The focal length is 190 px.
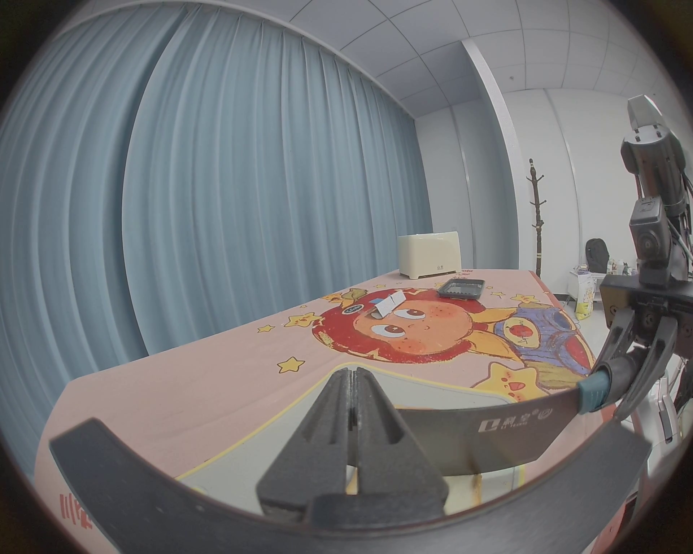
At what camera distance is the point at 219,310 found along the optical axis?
0.758m

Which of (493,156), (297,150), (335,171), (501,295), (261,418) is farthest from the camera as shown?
(493,156)

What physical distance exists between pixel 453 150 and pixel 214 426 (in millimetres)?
3325

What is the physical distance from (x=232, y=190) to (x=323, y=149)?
2.371 feet

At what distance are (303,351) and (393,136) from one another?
2466 mm

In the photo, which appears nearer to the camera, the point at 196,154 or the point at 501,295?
the point at 501,295

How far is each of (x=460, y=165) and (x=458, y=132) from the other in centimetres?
51.7

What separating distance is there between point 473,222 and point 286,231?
8.310 feet

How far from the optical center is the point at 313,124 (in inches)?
41.93

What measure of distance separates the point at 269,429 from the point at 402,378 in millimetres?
139

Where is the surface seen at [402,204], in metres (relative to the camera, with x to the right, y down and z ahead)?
(0.613, -0.798, 1.959)

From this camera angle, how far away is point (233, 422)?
0.132 m

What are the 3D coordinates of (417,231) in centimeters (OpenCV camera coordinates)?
(88.9, -57.6, 225.1)

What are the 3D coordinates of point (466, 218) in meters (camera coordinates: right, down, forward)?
(1.709, -0.826, 2.337)

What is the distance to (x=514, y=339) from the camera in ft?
0.657

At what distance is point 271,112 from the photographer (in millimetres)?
845

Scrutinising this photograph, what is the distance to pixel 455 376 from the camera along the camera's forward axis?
16.9cm

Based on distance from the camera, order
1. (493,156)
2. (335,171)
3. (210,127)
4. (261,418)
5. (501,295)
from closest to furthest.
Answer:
(261,418)
(501,295)
(210,127)
(335,171)
(493,156)

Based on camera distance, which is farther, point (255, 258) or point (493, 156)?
point (493, 156)

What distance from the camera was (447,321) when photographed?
0.981 ft

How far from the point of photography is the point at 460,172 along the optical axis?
87.55 inches

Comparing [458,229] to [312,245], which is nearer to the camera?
[312,245]

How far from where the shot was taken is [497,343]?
20.4 cm
